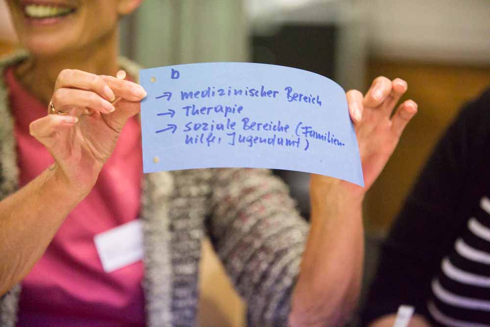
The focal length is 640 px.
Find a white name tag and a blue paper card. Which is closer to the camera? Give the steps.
White name tag: at (120, 246), depth ≈ 85.9 cm
Blue paper card: at (247, 119), depth ≈ 64.3 cm
Comparison: 64.3 < 85.9
Answer: blue paper card
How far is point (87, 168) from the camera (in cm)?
66.6
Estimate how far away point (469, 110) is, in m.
0.854
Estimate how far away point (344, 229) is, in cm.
76.4
